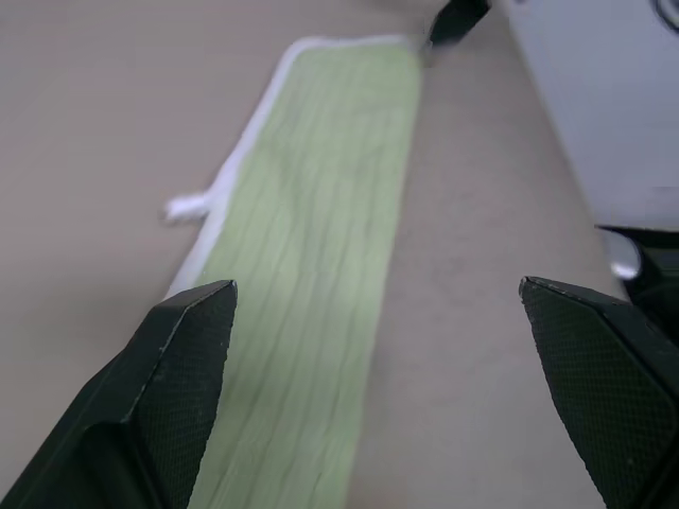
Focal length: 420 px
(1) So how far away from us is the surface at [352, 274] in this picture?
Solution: About 0.223 m.
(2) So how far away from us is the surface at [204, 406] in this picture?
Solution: About 0.079 m.
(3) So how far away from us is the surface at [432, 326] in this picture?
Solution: About 0.210 m.
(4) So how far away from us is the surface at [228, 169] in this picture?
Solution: About 0.250 m.
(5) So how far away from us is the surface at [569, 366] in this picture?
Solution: About 0.081 m.
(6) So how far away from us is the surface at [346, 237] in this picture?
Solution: About 0.236 m.
